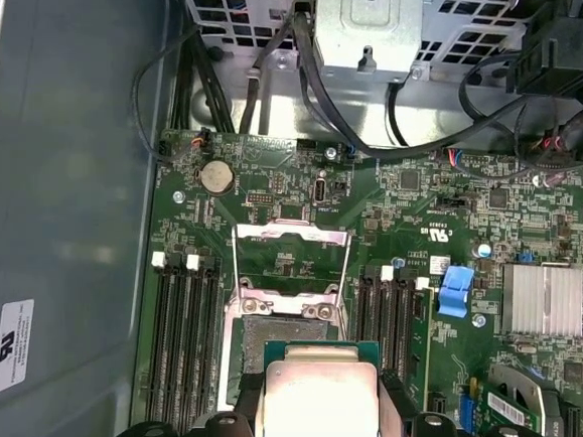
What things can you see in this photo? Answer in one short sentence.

A gripper holding a processor, a circuit board with a socket, memory slots, a round battery, a heatsink and cables in a metal case.

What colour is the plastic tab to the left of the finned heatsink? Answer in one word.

Blue

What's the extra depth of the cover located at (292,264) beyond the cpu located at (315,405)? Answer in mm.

The cover located at (292,264) is farther by 109 mm.

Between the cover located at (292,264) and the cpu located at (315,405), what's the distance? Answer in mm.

Approximately 116 mm.

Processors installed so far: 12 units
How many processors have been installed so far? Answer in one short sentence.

So far, 12 units have been installed.

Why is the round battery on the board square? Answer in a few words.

It isn't square; it's round.

